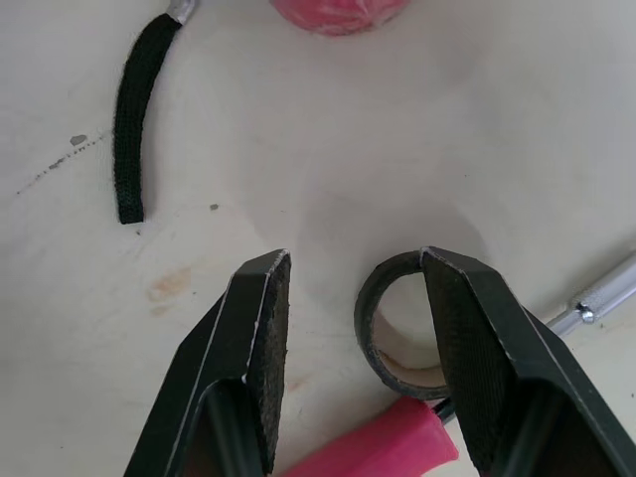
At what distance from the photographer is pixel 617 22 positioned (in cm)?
10.8

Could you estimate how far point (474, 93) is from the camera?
0.346 ft

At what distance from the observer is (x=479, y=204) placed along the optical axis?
0.107 m

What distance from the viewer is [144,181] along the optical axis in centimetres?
10.4

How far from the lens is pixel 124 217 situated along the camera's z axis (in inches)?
4.12

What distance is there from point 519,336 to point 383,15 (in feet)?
0.277

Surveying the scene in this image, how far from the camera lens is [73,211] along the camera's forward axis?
101 millimetres

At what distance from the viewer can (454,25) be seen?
0.338 ft

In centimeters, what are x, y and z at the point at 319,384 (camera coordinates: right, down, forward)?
(0.0, 4.1, 10.8)

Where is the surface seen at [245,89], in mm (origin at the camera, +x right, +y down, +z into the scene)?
(-19, -39, 102)

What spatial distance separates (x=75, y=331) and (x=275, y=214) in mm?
63

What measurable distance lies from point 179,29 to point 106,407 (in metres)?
0.104

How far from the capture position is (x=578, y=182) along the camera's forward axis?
0.109 meters

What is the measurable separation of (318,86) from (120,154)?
0.055 m

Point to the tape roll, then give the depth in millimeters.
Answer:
(367,333), 109 millimeters
